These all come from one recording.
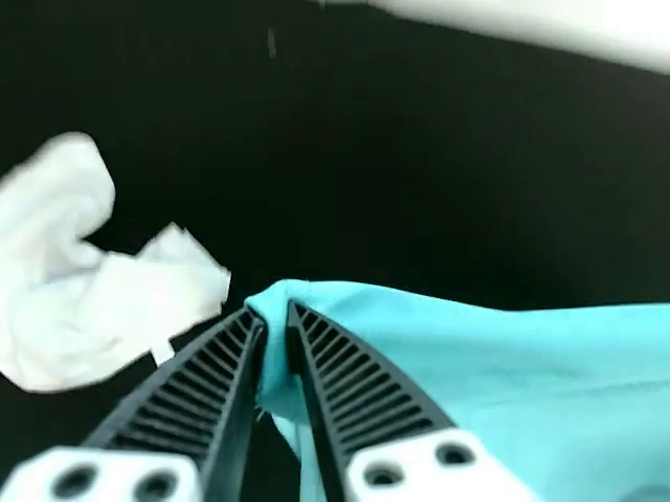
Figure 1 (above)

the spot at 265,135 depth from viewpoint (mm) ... 337
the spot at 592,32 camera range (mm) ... 438
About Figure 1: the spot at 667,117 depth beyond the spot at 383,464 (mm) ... 321
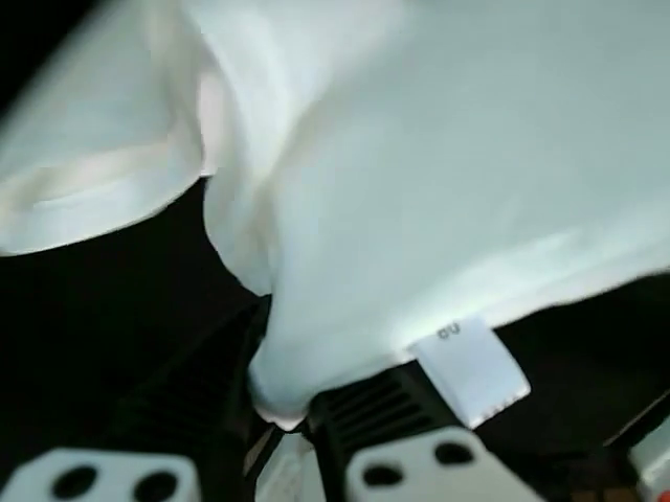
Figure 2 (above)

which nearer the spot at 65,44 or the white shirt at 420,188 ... white shirt at 420,188
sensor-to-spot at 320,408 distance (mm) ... 91
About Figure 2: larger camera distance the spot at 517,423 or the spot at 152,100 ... spot at 517,423
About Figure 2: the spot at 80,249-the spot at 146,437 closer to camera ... spot at 146,437
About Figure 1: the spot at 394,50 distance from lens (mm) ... 367
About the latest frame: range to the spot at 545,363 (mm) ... 222
